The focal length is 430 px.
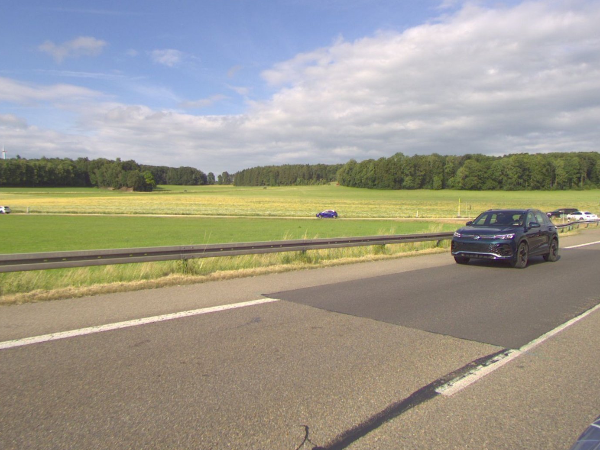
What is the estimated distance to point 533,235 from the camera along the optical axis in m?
12.9

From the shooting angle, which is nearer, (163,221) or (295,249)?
(295,249)

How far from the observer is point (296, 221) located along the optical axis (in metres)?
72.3

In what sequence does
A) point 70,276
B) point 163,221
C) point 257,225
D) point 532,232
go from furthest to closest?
1. point 163,221
2. point 257,225
3. point 532,232
4. point 70,276

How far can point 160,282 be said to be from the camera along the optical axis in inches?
343

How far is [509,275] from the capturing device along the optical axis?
1069cm

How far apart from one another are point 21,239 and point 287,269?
120 feet

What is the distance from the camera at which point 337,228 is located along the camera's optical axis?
2249 inches

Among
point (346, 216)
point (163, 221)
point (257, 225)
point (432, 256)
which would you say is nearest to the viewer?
point (432, 256)

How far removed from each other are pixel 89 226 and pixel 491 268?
55.6 metres

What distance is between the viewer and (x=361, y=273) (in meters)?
10.7

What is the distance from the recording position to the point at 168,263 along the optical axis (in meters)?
9.53

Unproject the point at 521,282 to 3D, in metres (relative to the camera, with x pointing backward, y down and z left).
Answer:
(-9.77, 1.18, -4.72)

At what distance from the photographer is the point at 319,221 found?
71.6 m

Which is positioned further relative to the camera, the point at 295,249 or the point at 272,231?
the point at 272,231

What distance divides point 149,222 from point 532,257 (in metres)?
60.9

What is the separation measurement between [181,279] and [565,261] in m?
11.5

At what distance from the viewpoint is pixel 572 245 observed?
2110cm

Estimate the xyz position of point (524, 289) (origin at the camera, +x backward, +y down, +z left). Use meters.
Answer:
(-8.84, 1.19, -4.32)

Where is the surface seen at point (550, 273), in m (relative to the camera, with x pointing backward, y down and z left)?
(-11.22, 1.14, -6.10)

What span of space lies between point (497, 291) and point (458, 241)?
4868 mm

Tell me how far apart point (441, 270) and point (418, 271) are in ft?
1.82

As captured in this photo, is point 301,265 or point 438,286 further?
point 301,265
